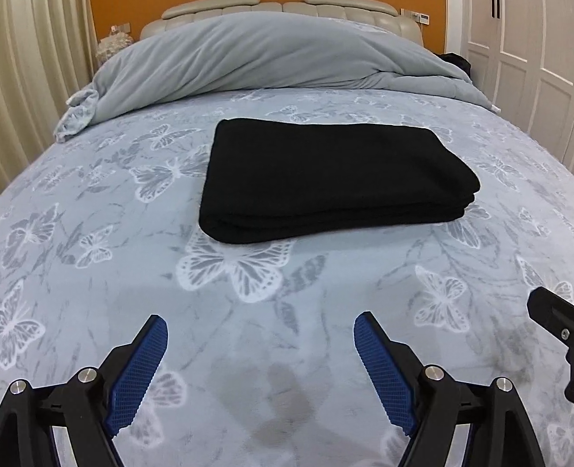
How far off is pixel column 374, row 24 from whoever took this picture (mm)? Use a full sentence.
=> The z-distance from the camera to pixel column 374, row 24 is 1280 millimetres.
Can you see the bunched grey duvet?
=> Yes.
Camera distance of pixel column 327, row 145 (mm)? Use a full sentence.
=> Pixel column 327, row 145 has a depth from the camera of 329 millimetres.
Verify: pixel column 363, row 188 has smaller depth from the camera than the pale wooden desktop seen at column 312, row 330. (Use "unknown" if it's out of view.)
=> unknown
Find the black pants. Give the pixel, then the depth in mm. (Use "unknown" if it's out of view.)
=> column 330, row 178, 278 millimetres
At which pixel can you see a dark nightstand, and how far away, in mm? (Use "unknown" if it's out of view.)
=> unknown
